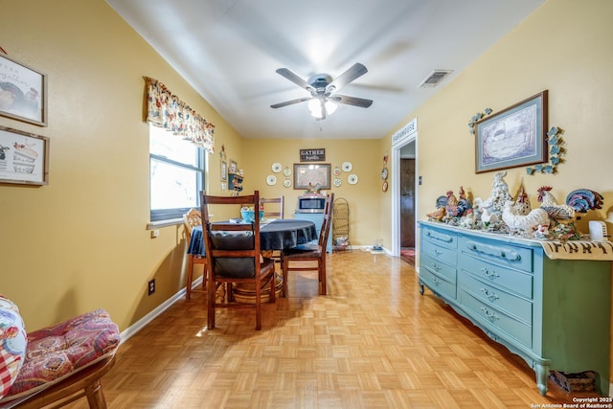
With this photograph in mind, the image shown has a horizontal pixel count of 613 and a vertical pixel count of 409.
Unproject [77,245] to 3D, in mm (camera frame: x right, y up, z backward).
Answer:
(-1397, -251, -1392)

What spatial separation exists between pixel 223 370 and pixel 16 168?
1527mm

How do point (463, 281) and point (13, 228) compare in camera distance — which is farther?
point (463, 281)

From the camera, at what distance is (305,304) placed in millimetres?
2328

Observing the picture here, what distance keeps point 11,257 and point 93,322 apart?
20.6 inches

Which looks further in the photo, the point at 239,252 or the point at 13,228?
the point at 239,252

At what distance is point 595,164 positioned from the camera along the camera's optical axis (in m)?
1.29

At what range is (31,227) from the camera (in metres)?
1.16

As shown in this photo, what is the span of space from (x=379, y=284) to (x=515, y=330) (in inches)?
60.6

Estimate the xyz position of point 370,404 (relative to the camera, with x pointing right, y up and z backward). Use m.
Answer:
(0.33, -1.04, -1.18)

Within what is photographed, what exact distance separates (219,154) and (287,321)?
2.73m

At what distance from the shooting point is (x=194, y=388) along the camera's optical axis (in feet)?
4.21

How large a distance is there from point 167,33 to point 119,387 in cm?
248

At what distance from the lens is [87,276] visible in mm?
1457

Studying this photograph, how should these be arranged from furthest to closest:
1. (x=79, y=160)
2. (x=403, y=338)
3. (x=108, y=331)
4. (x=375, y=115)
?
(x=375, y=115) → (x=403, y=338) → (x=79, y=160) → (x=108, y=331)

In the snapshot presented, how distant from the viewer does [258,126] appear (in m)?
4.20

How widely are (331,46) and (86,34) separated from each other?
173cm

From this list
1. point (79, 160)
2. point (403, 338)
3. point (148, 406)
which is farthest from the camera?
point (403, 338)

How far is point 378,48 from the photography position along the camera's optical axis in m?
2.01

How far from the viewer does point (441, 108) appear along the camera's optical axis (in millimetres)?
2773

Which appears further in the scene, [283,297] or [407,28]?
[283,297]

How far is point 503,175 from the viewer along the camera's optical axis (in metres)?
1.77

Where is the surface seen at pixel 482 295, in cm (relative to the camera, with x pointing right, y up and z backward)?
(125, -65, -163)
